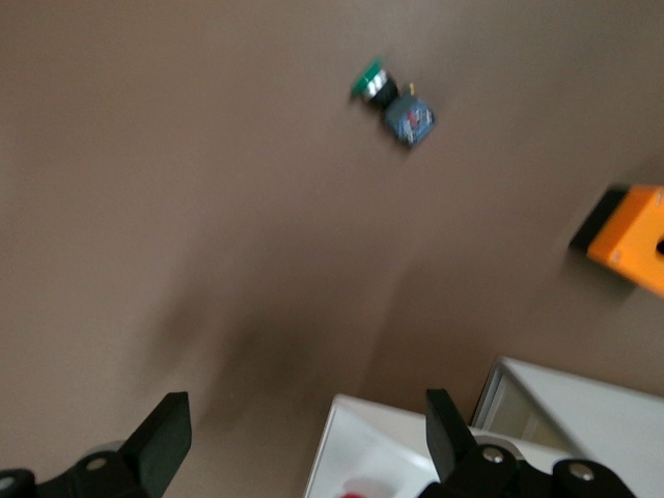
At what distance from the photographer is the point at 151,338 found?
17.16 inches

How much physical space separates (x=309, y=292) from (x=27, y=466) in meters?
0.401

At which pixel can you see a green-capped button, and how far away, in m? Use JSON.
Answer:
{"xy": [394, 99], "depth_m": 0.361}

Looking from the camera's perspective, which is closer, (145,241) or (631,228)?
(631,228)

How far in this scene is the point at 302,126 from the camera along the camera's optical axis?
0.385 meters

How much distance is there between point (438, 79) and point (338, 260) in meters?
0.199

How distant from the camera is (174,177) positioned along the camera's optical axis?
397mm

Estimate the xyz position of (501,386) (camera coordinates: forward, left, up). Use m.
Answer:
(0.419, -0.175, -0.143)

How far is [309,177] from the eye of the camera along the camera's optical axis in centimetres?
39.6

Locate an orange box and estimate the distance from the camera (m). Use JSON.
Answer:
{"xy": [635, 238], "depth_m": 0.345}

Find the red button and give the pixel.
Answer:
(351, 496)

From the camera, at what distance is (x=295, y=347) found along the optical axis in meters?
0.436

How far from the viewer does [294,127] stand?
1.264ft

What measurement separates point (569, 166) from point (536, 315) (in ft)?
0.515

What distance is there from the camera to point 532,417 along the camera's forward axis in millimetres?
353

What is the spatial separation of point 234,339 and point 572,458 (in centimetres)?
32.2

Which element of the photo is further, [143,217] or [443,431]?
[143,217]

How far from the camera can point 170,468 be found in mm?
131

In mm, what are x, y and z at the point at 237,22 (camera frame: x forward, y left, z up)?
(365, 89, 209)

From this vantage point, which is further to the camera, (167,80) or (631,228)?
(167,80)
